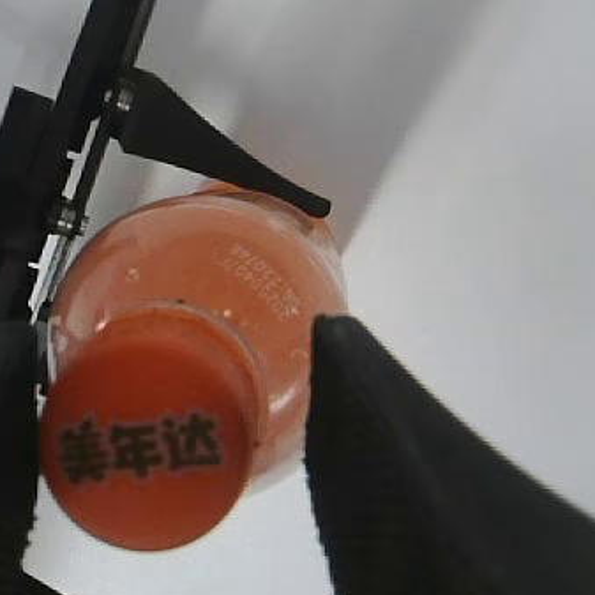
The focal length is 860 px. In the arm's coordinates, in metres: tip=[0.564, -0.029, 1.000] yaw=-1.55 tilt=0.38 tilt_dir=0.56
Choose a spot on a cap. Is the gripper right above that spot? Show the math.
Cap: at (149, 452)
Where the gripper would land: (177, 387)
Offset right in the picture ≈ -0.002 m
Offset up in the picture ≈ -0.006 m
Picture right, in the arm's axes = (cos(yaw), sin(yaw)) = (cos(-1.55), sin(-1.55)) = (0.021, -1.000)
Picture up, in the arm's axes = (-sin(yaw), cos(yaw)) = (1.000, 0.021)
Move = offset right · picture right + offset up · picture up = -0.002 · (0.021, -1.000) + (-0.006) · (1.000, 0.021) = (-0.006, 0.002) m
Goal = tip + move = (0.564, -0.029) + (-0.006, 0.002) = (0.558, -0.027) m
Distance to move = √((-0.006)² + 0.002²) = 0.006 m
Lined up (within 0.02 m)? 0.006 < 0.02, so yes
